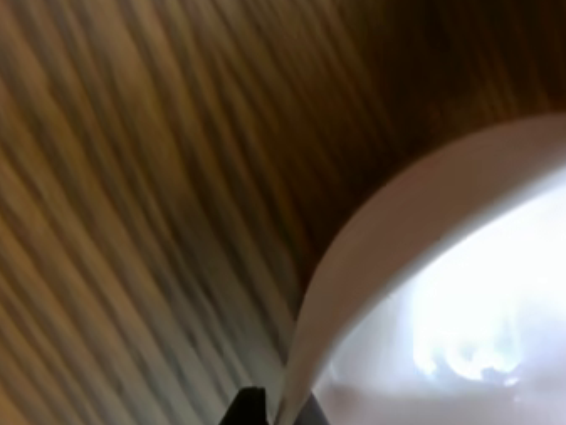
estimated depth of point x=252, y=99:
0.10 metres.
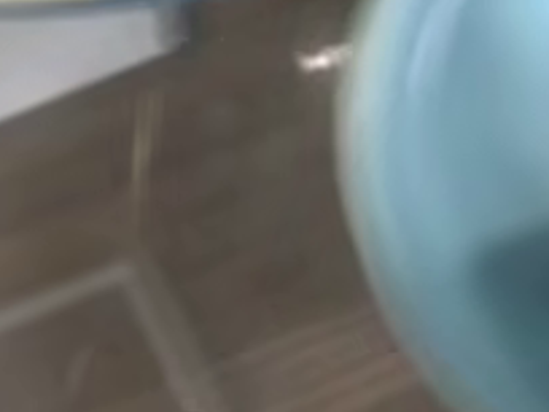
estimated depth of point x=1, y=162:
0.21 metres.
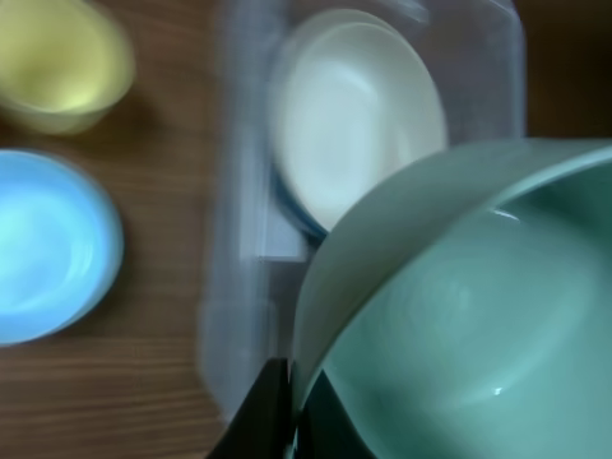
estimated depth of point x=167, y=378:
0.34 metres.
